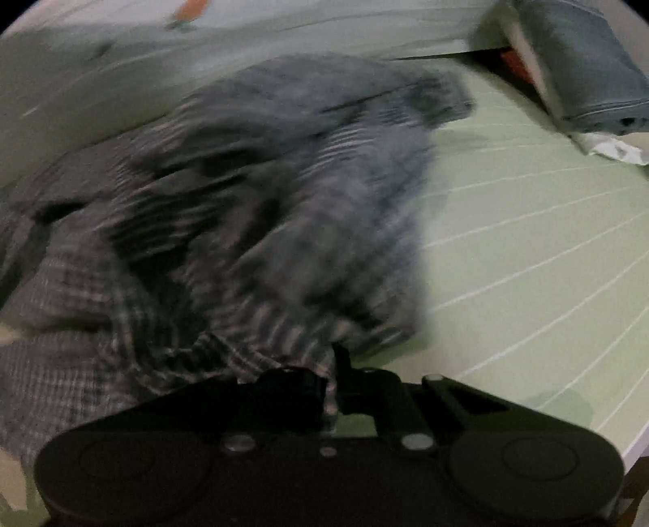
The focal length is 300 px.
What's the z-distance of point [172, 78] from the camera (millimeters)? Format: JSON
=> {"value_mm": 248}
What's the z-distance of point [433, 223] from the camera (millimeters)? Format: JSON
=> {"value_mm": 209}
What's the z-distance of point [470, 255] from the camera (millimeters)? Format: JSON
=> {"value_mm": 195}
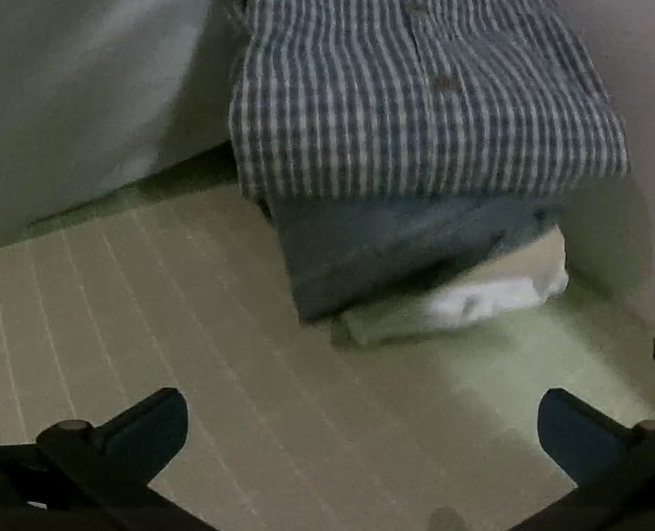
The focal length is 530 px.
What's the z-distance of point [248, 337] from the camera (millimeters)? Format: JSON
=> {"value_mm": 367}
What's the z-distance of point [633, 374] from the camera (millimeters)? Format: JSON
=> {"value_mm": 361}
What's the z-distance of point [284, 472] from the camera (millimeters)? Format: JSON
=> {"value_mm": 284}
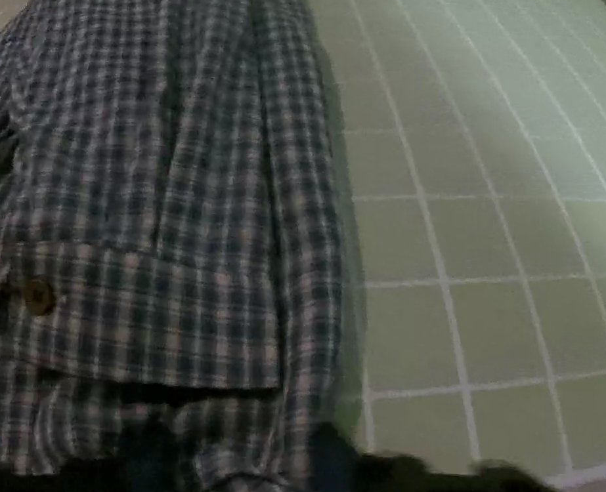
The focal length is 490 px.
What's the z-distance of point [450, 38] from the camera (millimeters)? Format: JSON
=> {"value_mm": 318}
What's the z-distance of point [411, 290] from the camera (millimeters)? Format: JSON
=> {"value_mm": 203}
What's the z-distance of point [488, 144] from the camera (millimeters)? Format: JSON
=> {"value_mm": 253}
